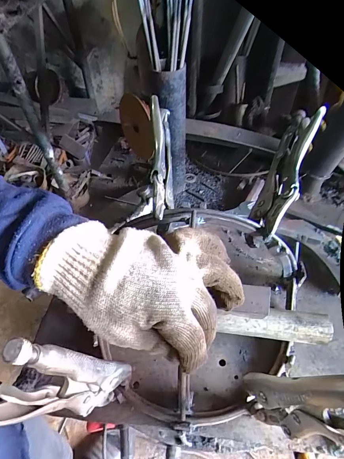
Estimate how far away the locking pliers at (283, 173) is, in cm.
37.4
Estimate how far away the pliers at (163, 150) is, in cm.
36.1
